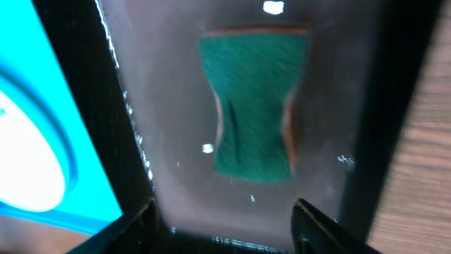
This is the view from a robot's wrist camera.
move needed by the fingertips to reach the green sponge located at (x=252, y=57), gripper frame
right by 14mm, up by 55mm and forward by 47mm
